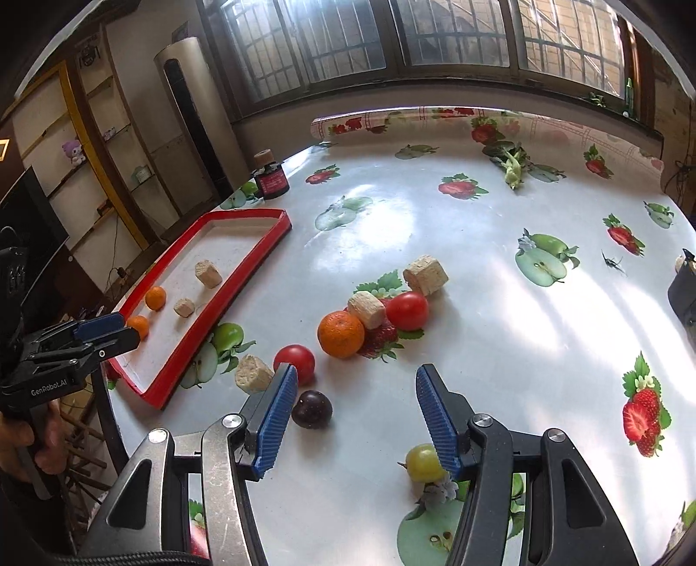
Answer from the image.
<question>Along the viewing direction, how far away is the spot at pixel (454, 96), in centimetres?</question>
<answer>94.0</answer>
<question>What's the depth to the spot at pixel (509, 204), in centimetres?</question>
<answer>30.6</answer>
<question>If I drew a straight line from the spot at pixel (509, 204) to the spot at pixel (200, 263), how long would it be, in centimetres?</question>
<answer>42.1</answer>
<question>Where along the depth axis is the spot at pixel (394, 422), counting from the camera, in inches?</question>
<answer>6.7</answer>
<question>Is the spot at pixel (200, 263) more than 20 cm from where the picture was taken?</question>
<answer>Yes.</answer>
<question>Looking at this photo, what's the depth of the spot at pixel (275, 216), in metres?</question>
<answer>0.366</answer>
